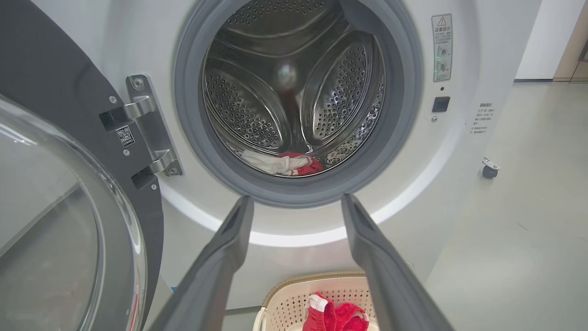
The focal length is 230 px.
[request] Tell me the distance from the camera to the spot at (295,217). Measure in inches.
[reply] 15.0 inches.
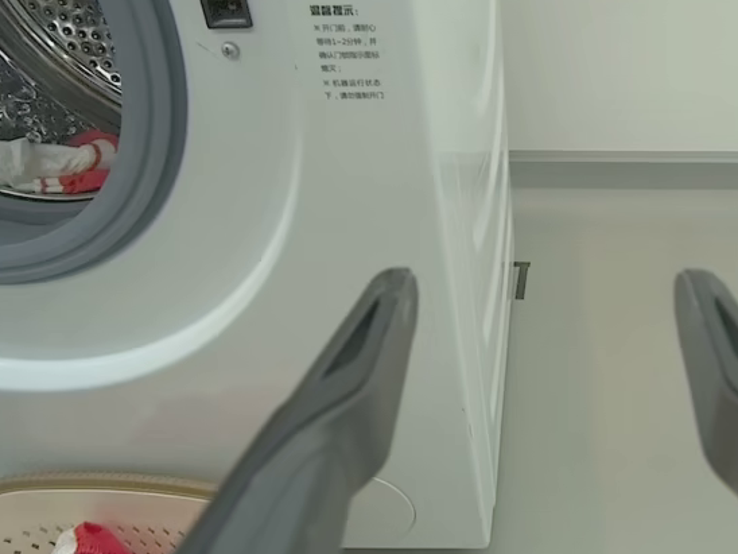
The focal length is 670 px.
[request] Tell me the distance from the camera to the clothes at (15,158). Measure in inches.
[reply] 19.4 inches.
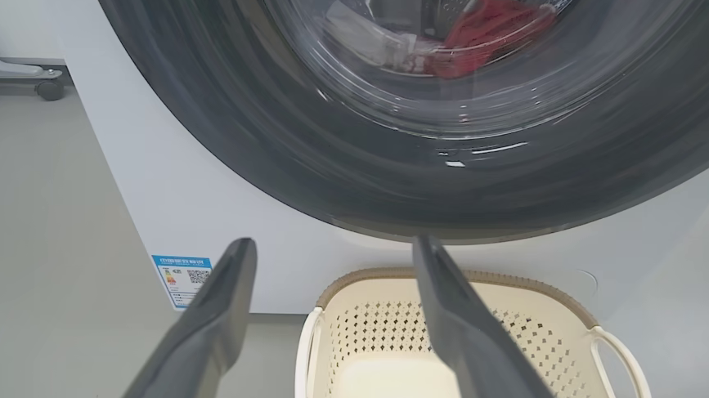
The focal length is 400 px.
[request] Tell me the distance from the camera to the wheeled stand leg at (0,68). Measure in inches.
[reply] 29.0 inches.
